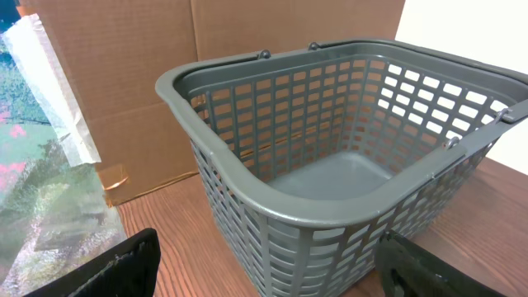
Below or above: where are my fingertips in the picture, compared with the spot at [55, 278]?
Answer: Above.
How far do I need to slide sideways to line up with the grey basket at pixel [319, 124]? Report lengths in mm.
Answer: 104 millimeters to the right.
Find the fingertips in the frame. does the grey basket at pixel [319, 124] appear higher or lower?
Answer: Higher.
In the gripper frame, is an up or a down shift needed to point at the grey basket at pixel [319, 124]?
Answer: Down.
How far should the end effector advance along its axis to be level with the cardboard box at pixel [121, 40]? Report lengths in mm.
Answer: 343 millimeters.
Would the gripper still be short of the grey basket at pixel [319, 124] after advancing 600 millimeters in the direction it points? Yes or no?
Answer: No.
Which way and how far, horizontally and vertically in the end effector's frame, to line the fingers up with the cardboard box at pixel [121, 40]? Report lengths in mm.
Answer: 210 millimeters to the left and 43 millimeters up.
